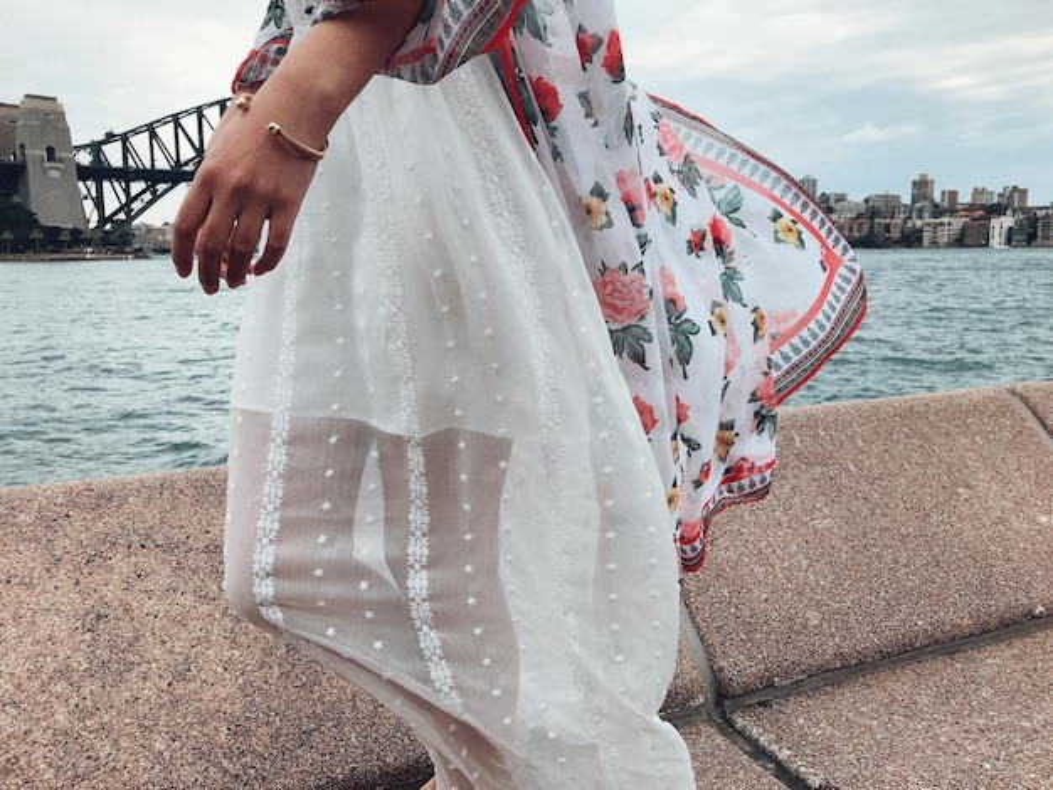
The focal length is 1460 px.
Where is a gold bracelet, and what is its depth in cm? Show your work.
Position in the image: (283, 133)
Opposite edges: (234, 98), (322, 158)
Span in pixels = sqrt((322 - 234)^2 + (158 - 98)^2) = 107 px
True span: about 6.8 cm
Distance = focal length * true span / span in pixels = 1460 * 6.8 / 107 = 92.8 cm
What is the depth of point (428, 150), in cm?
105.6
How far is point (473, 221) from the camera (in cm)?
105.7
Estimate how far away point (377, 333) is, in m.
1.07
